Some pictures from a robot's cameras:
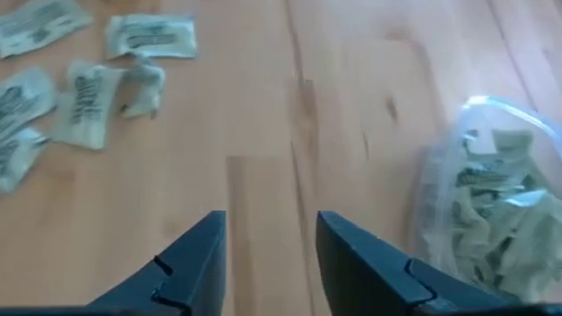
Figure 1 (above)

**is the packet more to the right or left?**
left

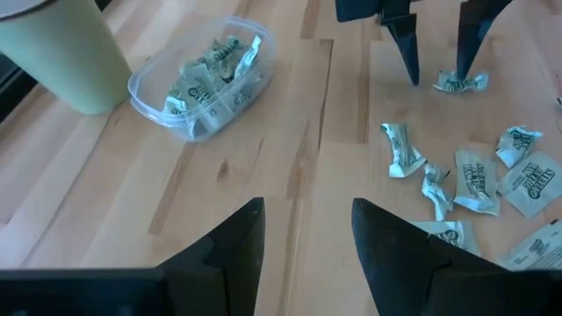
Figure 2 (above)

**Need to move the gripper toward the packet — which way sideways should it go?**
right

